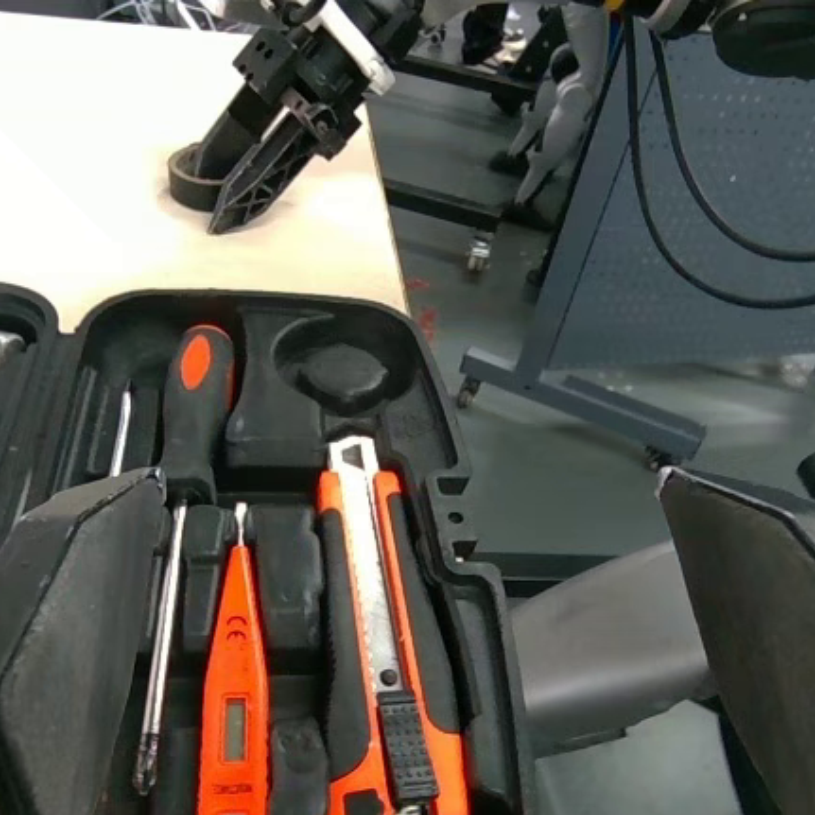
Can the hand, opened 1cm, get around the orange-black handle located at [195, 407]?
No
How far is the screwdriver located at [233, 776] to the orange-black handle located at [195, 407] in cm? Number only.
13.3
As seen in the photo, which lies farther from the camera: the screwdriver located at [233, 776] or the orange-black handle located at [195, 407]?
orange-black handle
